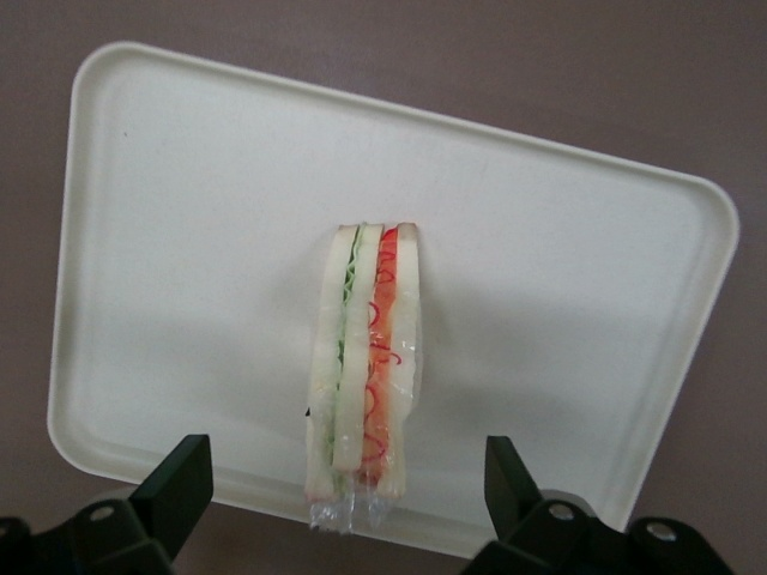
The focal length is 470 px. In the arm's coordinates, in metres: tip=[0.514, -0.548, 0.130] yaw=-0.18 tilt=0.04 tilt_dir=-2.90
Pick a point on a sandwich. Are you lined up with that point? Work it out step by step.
Sandwich: at (366, 359)
Going straight down, the gripper lands at: (364, 386)
Offset right in the picture ≈ 0.000 m
Offset up in the picture ≈ 0.009 m
Picture right, in the arm's axes = (cos(yaw), sin(yaw)) = (cos(-0.18), sin(-0.18)) = (0.984, -0.179)
Picture up, in the arm's axes = (-sin(yaw), cos(yaw)) = (0.179, 0.984)
Move = offset right · picture right + offset up · picture up = 0.000 · (0.984, -0.179) + 0.009 · (0.179, 0.984) = (0.002, 0.009) m
Goal = tip + move = (0.514, -0.548) + (0.002, 0.009) = (0.516, -0.539) m
Distance to move = √(0.002² + 0.009²) = 0.009 m
Lined up (within 0.02 m)? 0.009 < 0.02, so yes
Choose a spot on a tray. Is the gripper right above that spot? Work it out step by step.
Tray: at (180, 240)
Going straight down, the gripper lands at: (364, 386)
Offset right in the picture ≈ -0.116 m
Offset up in the picture ≈ 0.063 m
Picture right, in the arm's axes = (cos(yaw), sin(yaw)) = (cos(-0.18), sin(-0.18)) = (0.984, -0.179)
Picture up, in the arm's axes = (-sin(yaw), cos(yaw)) = (0.179, 0.984)
Move = offset right · picture right + offset up · picture up = -0.116 · (0.984, -0.179) + 0.063 · (0.179, 0.984) = (-0.103, 0.083) m
Goal = tip + move = (0.514, -0.548) + (-0.103, 0.083) = (0.411, -0.465) m
Distance to move = √((-0.103)² + 0.083²) = 0.132 m
Lined up (within 0.02 m)? 0.132 ≥ 0.02, so no
